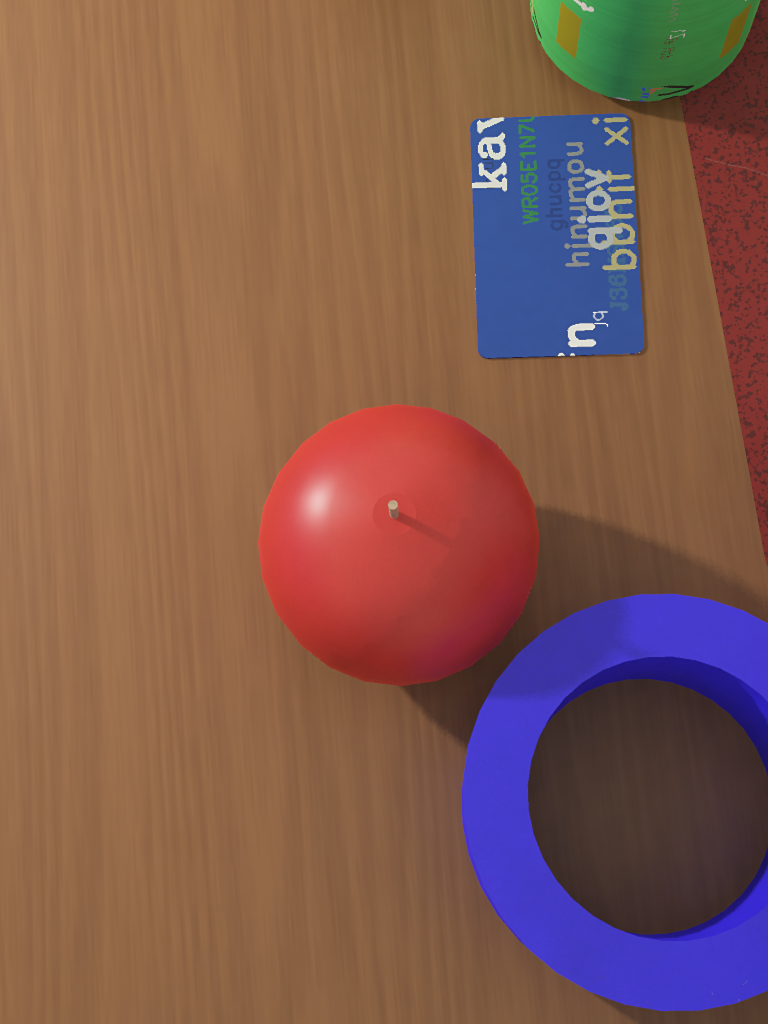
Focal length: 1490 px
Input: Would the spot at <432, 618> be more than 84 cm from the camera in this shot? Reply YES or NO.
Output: NO
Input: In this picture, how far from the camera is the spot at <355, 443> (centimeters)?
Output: 41.0
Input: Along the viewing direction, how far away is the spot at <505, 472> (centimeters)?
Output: 41.6
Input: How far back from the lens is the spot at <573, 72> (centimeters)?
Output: 49.7
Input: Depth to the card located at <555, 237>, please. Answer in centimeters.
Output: 49.5
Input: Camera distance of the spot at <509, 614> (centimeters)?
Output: 41.7
